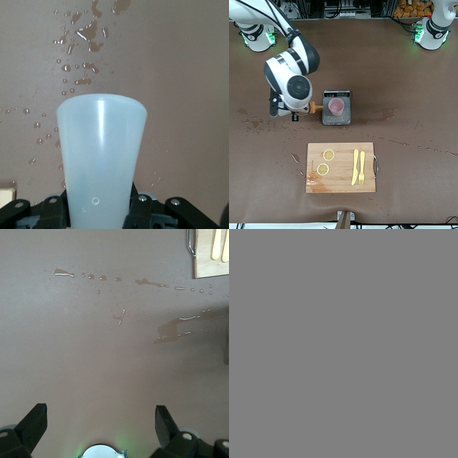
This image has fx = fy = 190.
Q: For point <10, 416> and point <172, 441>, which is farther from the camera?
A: Point <10, 416>
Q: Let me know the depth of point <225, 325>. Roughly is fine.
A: Approx. 614 mm
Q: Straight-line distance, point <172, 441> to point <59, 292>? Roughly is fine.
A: Approx. 563 mm
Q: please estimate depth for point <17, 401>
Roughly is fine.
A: Approx. 664 mm
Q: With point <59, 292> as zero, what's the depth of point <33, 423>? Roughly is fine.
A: Approx. -458 mm
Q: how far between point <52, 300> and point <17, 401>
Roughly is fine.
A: Approx. 393 mm
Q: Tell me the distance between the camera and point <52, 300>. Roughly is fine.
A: Approx. 585 mm
